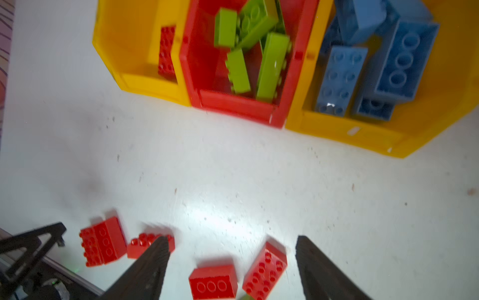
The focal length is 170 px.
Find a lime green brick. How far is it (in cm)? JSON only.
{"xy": [235, 63], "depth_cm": 20.4}
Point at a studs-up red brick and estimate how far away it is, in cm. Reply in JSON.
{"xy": [270, 265], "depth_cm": 21.5}
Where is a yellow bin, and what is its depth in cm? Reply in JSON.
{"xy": [130, 22], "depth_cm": 23.5}
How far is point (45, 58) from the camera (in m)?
0.336
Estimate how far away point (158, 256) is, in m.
0.080
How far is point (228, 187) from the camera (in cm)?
24.6
